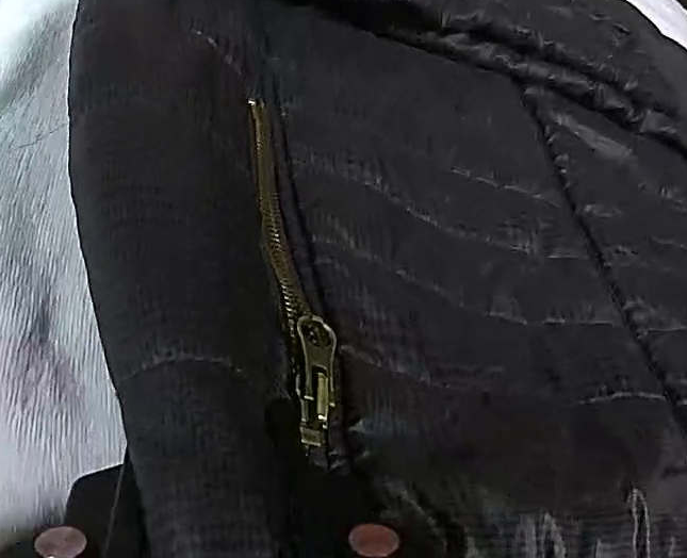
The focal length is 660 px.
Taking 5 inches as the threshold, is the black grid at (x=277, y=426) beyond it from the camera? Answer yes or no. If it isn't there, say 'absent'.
absent
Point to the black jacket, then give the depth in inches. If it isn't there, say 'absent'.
(x=470, y=200), 9.6 inches
